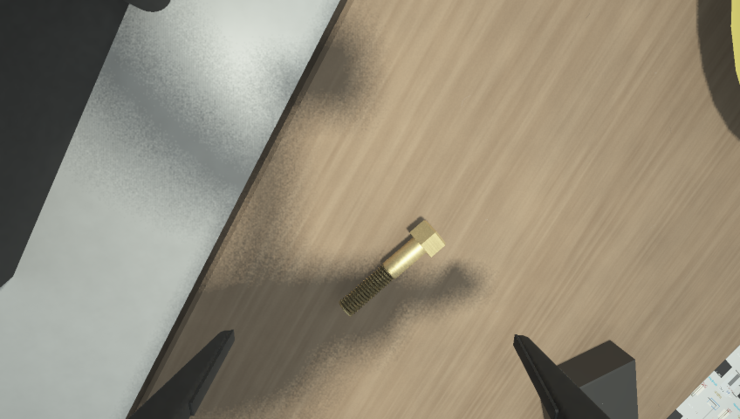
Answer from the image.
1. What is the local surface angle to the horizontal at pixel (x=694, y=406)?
0°
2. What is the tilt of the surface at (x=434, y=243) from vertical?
90°
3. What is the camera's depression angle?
66°
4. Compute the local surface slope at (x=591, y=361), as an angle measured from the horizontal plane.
90°
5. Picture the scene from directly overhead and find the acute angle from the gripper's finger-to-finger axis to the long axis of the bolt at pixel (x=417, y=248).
39°
